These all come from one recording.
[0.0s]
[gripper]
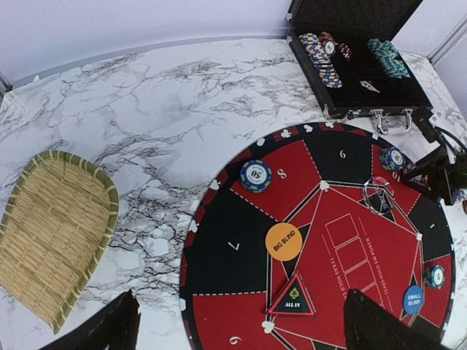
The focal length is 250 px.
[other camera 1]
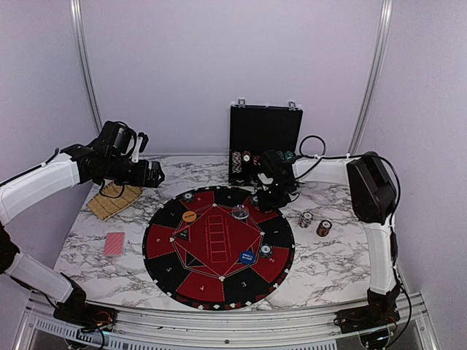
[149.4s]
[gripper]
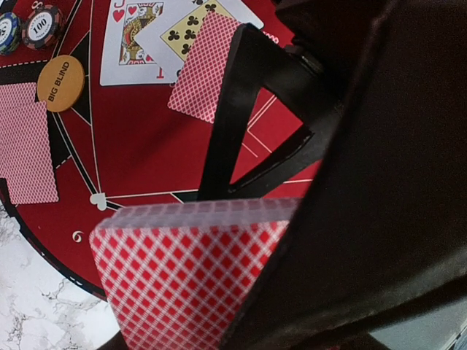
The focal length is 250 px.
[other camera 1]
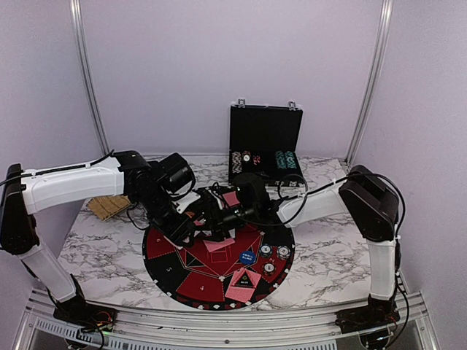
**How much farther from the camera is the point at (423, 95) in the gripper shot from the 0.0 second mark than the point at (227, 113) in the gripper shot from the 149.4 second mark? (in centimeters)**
33.2 cm

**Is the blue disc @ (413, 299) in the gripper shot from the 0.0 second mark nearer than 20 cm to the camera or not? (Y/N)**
N

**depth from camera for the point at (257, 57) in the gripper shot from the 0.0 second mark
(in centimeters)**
41.1 cm

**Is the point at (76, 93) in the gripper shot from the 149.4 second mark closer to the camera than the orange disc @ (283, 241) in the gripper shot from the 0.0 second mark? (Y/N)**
Y

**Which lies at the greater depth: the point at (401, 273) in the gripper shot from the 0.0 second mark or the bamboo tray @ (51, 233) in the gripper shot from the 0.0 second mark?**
the point at (401, 273) in the gripper shot from the 0.0 second mark

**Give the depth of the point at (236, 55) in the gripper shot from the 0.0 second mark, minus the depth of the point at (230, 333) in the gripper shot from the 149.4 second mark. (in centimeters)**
35.8 cm

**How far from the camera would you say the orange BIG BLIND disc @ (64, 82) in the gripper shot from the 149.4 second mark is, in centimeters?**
15.6 cm

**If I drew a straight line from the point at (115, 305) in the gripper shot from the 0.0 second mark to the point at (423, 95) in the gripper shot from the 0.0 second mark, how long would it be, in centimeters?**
61.9 cm

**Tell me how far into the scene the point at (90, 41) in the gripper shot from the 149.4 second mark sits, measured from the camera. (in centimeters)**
15.7 cm

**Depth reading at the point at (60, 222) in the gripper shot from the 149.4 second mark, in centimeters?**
18.1 cm

